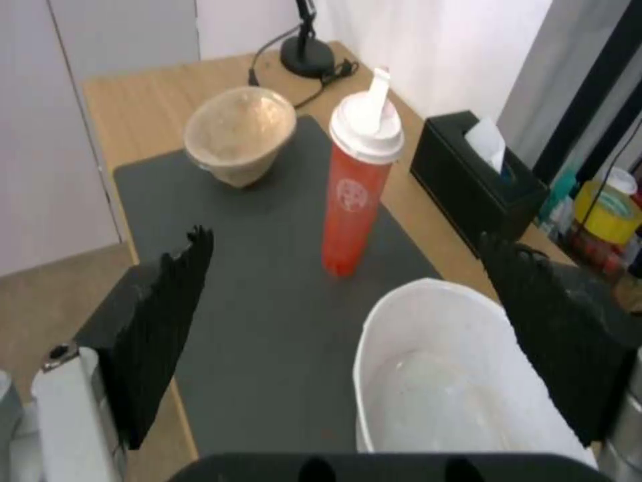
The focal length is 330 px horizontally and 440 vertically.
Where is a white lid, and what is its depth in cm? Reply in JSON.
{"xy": [366, 129], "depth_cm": 36.1}
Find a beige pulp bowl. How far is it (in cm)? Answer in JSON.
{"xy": [235, 136], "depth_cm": 57.8}
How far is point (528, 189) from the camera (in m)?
0.545
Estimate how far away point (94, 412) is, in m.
0.060
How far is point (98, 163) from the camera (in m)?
1.137
